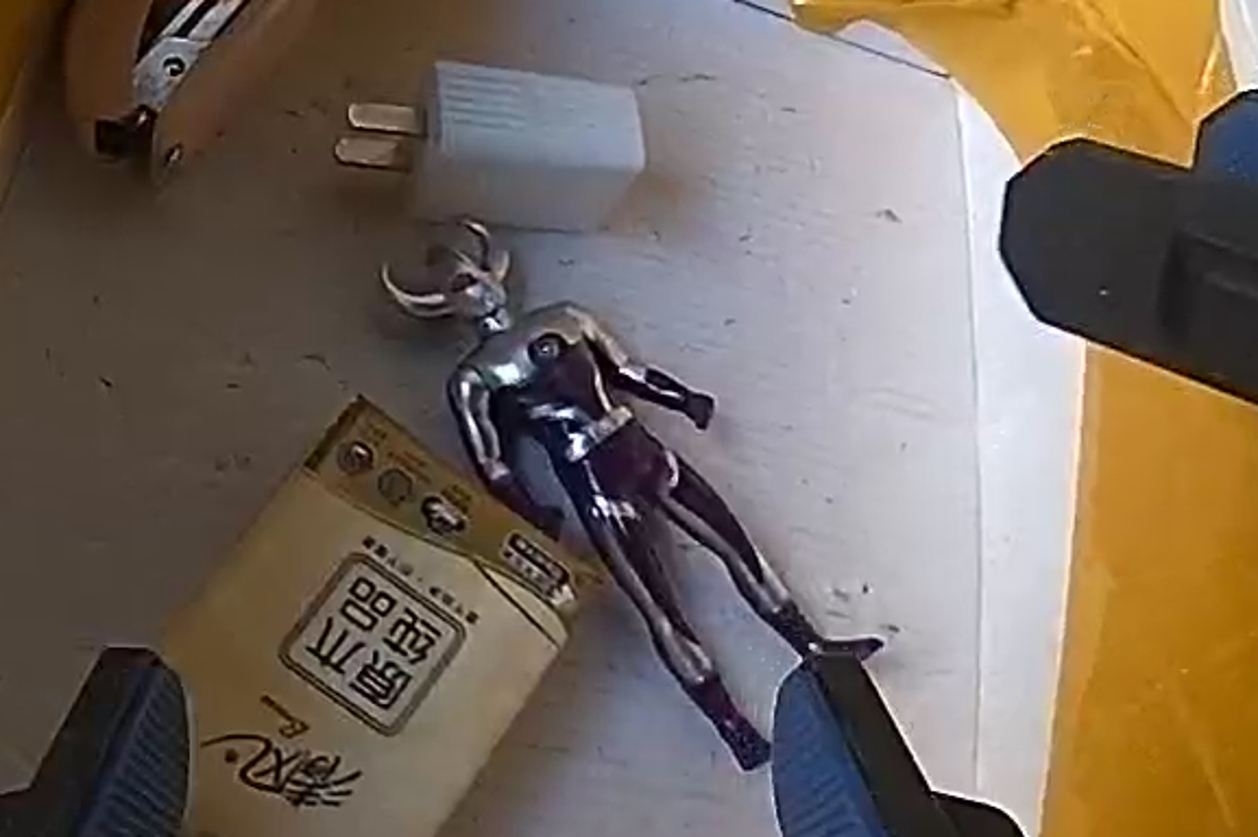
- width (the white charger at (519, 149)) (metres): 0.03
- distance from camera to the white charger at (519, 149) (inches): 10
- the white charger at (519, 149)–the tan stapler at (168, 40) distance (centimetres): 7
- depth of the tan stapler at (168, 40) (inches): 10
